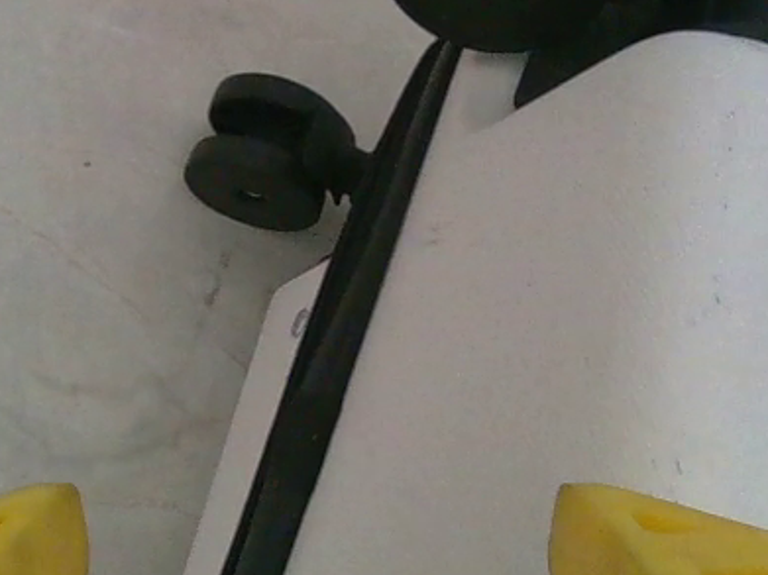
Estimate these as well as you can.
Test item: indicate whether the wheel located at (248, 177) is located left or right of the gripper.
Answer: left
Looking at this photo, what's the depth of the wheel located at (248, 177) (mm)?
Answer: 293 mm
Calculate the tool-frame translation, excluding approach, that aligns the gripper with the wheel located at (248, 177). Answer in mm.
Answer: left by 25 mm and down by 37 mm
